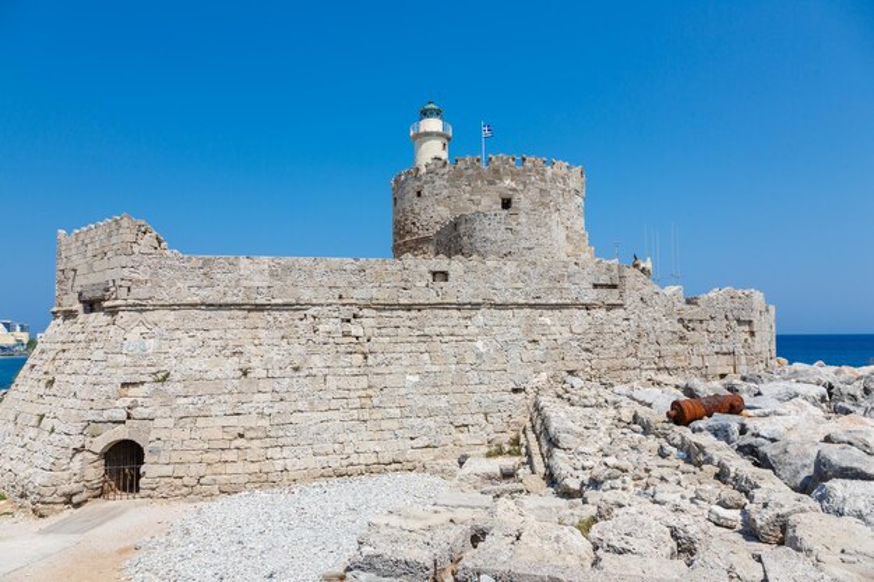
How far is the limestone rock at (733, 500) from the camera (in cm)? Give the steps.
Edges: (716, 498), (747, 499)
Real size ≈ 33.9 cm
Apparent size = sqrt((747 - 716)^2 + (499 - 498)^2) = 31 px
Focal length ≈ 600 px
Depth = focal length * real size / apparent size = 600 * 33.9 / 31 = 656.1 cm
